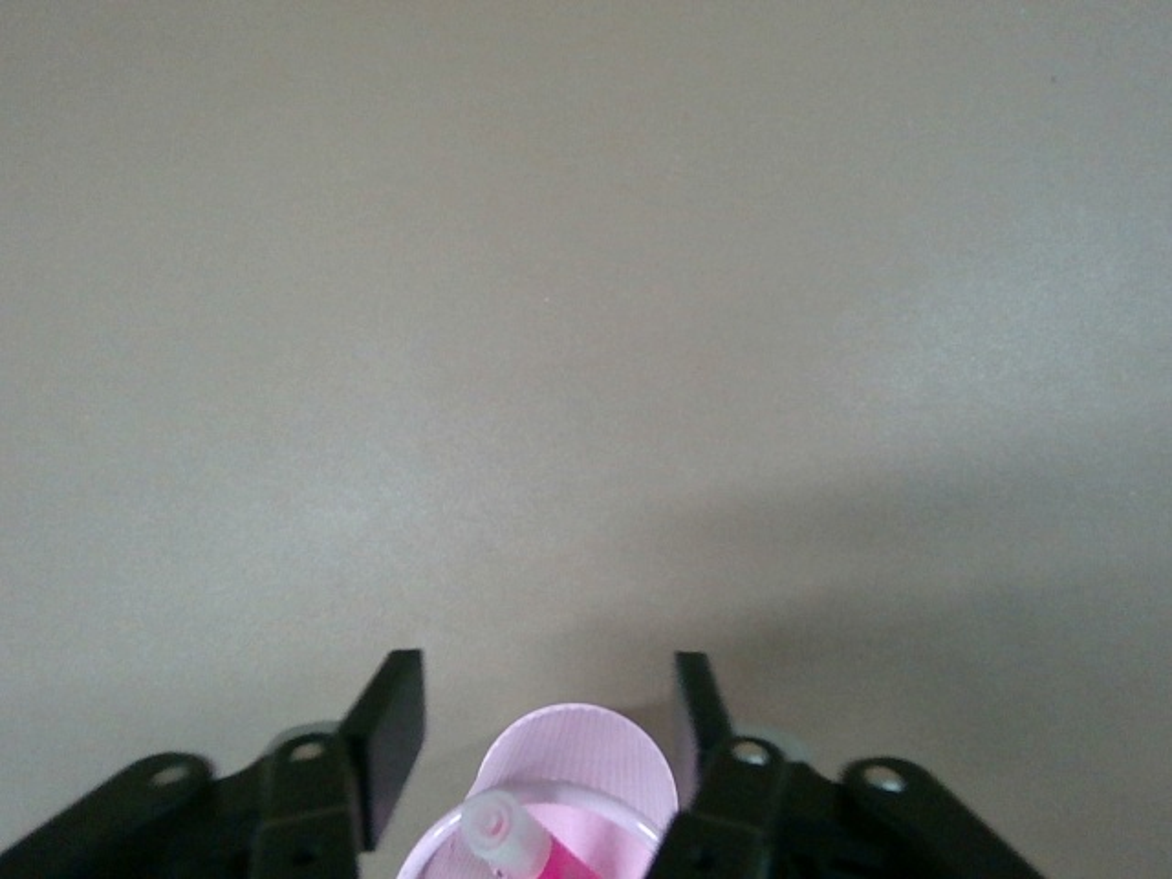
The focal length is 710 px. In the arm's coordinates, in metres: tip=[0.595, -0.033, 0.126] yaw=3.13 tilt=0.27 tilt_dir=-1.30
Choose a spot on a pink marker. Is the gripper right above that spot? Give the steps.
Pink marker: at (502, 834)
Where the gripper would land: (591, 651)
Offset right in the picture ~ -0.015 m
Offset up in the picture ~ -0.033 m
Picture right, in the arm's axes = (cos(yaw), sin(yaw)) = (cos(3.13), sin(3.13)) = (-1.000, 0.012)
Picture up, in the arm's axes = (-sin(yaw), cos(yaw)) = (-0.012, -1.000)
Move = offset right * picture right + offset up * picture up = -0.015 * (-1.000, 0.012) + (-0.033) * (-0.012, -1.000) = (0.015, 0.033) m
New position = tip + move = (0.595, -0.033) + (0.015, 0.033) = (0.610, 0.000) m
Length of the move = sqrt(0.015**2 + 0.033**2) = 0.036 m
Lined up (within 0.02 m)? 0.036 >= 0.02, so no
